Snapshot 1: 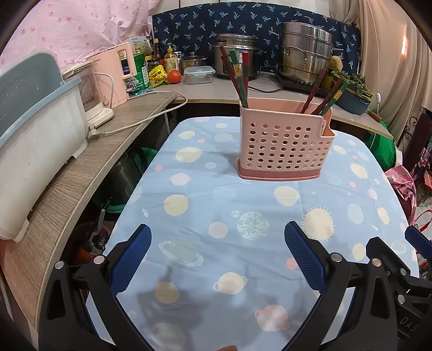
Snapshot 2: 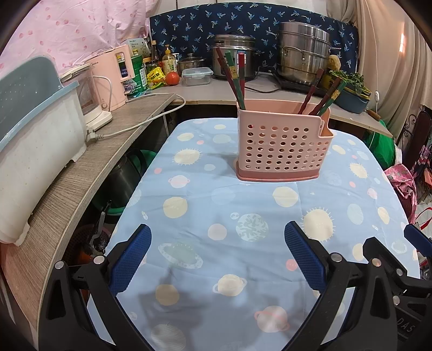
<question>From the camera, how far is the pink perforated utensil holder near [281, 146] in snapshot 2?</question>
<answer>26.5 centimetres</answer>
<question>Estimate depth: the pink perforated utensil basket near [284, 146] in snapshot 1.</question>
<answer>26.5 centimetres</answer>
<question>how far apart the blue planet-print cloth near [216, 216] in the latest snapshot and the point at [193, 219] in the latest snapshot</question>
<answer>3.8 centimetres</answer>
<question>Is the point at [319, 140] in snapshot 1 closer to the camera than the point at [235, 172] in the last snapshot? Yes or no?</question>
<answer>Yes</answer>
